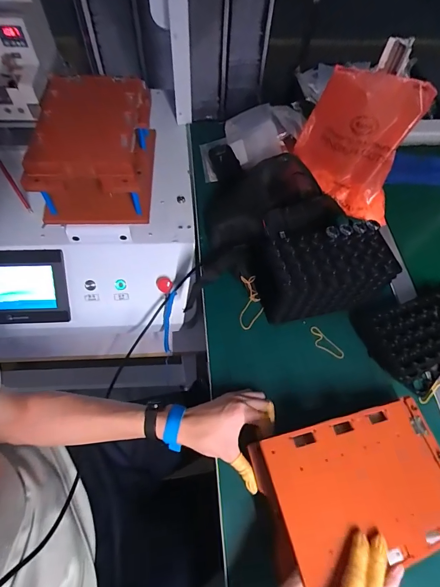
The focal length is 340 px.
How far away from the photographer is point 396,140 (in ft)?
1.90

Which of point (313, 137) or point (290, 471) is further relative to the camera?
point (313, 137)

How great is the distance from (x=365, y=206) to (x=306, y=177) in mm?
125

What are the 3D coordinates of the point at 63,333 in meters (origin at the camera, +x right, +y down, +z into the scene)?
(-0.322, 0.083, 0.700)

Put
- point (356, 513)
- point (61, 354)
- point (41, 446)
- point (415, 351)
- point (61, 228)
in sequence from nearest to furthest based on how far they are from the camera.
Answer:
point (356, 513) < point (41, 446) < point (415, 351) < point (61, 228) < point (61, 354)

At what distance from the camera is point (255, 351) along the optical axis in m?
0.57

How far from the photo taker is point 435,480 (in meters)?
0.43

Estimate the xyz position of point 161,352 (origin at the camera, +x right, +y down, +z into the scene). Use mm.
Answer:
(-132, 133, 764)

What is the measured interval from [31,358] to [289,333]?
55.5 cm

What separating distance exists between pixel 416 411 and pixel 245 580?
0.31 meters

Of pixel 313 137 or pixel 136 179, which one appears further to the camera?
pixel 313 137

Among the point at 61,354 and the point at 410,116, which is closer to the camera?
the point at 410,116

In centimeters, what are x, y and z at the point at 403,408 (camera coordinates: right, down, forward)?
(25.6, 16.1, 47.5)

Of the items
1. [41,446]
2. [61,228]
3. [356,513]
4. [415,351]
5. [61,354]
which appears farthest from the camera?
[61,354]

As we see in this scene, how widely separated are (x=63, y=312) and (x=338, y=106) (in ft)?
2.07

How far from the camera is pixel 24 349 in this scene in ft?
2.36

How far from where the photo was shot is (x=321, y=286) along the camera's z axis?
0.51m

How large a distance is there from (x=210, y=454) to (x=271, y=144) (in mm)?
639

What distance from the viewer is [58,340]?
28.09 inches

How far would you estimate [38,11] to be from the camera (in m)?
0.64

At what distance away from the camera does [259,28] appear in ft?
4.05

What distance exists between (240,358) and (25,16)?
0.74 meters

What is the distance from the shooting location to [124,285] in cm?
67.5
